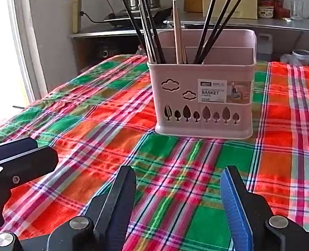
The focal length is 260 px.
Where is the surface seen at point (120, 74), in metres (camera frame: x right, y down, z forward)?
(-0.089, -0.132, 0.654)

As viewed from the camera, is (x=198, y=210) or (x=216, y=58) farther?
(x=216, y=58)

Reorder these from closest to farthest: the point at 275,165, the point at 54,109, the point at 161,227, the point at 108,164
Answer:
the point at 161,227 → the point at 275,165 → the point at 108,164 → the point at 54,109

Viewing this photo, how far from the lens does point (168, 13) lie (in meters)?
1.556

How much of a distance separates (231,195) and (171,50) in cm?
30.4

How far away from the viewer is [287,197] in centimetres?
24.7

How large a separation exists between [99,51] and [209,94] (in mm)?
1468

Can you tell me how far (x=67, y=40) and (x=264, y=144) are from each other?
1.495 metres

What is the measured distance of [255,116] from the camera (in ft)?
1.313

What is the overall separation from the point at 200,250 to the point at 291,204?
11.0cm

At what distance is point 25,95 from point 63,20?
53.8cm

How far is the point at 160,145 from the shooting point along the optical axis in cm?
36.1

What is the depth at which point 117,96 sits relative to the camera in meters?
0.523

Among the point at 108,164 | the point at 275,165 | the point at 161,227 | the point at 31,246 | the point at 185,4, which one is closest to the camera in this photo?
the point at 31,246

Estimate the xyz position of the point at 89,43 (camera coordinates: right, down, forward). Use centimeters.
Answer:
(-44.7, -54.6, 164.4)

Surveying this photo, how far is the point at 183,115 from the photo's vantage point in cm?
37.0

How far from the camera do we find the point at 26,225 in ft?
0.824

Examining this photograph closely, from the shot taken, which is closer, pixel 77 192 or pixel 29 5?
pixel 77 192

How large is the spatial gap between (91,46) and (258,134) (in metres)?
1.537

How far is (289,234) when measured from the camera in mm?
68

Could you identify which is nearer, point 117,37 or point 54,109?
point 54,109

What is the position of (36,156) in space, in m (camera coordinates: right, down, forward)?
(-0.077, 0.021, 0.154)

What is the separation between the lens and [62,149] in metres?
0.376
